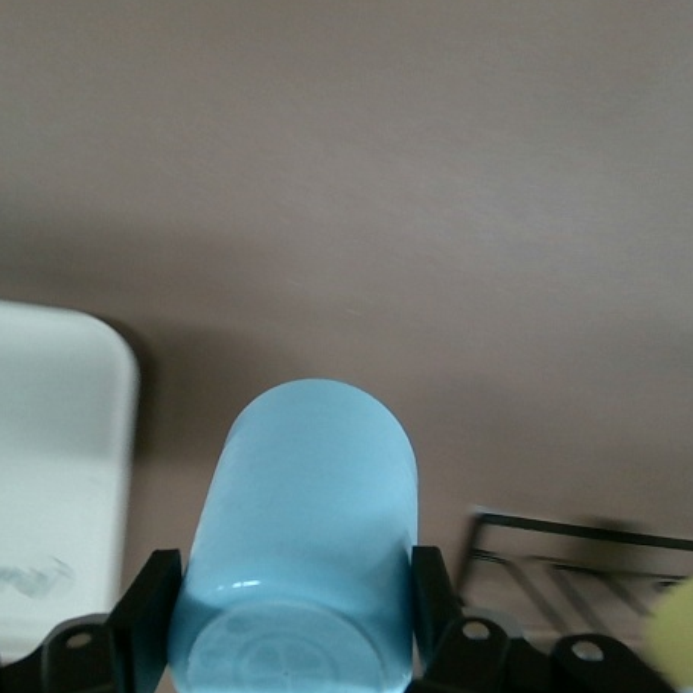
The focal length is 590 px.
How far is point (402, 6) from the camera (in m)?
0.321
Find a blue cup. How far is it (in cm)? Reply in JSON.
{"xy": [293, 619], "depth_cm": 12.0}
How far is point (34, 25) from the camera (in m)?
0.299
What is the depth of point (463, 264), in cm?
35.8
